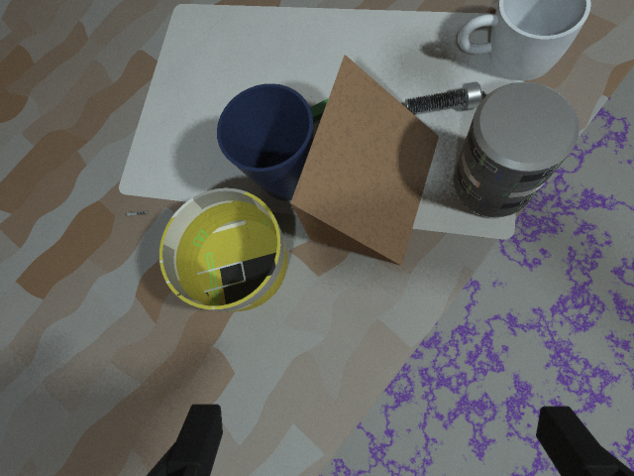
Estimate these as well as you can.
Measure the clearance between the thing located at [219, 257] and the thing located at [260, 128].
~0.012 m.
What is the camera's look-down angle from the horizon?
~71 degrees.
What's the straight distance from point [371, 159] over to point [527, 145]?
~0.128 m.
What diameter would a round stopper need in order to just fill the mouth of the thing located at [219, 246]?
~0.103 m.
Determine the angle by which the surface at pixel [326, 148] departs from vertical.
~43 degrees.
